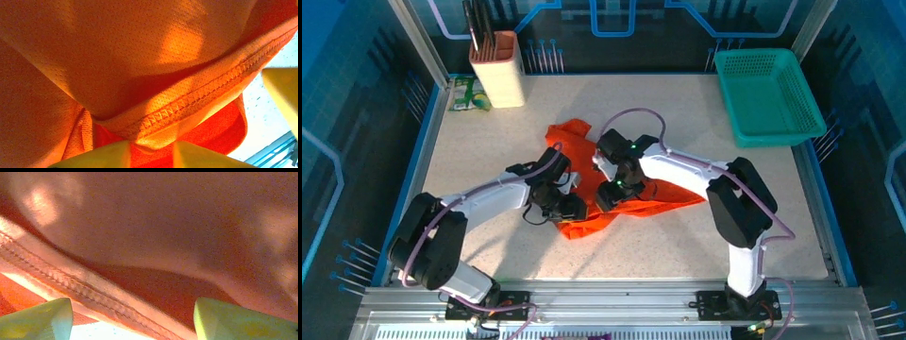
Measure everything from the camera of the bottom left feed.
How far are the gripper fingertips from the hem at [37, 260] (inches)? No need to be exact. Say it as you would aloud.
two inches
